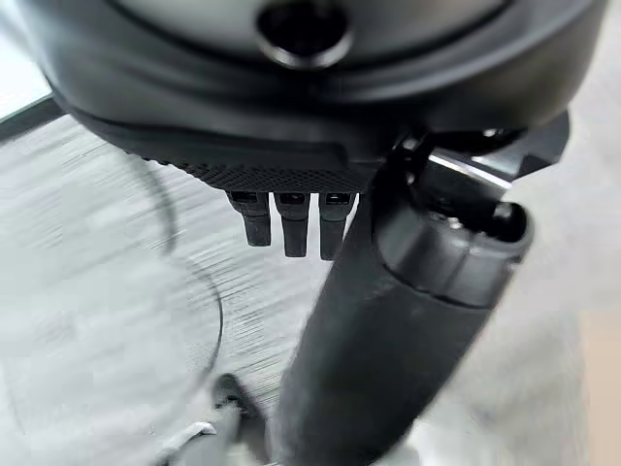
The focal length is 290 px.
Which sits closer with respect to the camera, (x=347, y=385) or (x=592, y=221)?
(x=347, y=385)

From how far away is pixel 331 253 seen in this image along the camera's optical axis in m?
0.176

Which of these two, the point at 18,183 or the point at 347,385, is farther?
the point at 18,183

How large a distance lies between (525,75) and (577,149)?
0.747 metres

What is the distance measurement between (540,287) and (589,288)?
97mm

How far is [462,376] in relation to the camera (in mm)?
556

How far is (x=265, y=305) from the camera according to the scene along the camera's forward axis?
1.859ft

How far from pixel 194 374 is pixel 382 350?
58.8 centimetres

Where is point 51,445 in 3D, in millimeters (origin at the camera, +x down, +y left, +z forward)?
(374, 509, 539)

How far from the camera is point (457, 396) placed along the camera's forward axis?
1.815 feet

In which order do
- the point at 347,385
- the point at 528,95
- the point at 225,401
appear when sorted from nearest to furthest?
the point at 528,95
the point at 347,385
the point at 225,401

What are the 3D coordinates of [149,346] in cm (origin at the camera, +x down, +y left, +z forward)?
(19.1, 32.9, 55.6)

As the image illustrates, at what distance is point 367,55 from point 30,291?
2.578 ft

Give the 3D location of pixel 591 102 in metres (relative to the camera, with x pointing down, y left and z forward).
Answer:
(-0.292, -0.549, 0.600)

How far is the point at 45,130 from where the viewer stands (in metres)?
0.589

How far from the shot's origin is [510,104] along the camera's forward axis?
0.157 ft

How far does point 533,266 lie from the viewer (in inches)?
22.50

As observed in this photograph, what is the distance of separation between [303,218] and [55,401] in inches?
27.46

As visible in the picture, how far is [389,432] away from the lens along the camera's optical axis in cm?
7.6

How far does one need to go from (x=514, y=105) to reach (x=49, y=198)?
2.575 feet

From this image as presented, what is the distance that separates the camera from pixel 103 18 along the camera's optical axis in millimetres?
39

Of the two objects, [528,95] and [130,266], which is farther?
[130,266]

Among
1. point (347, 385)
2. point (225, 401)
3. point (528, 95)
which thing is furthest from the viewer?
point (225, 401)
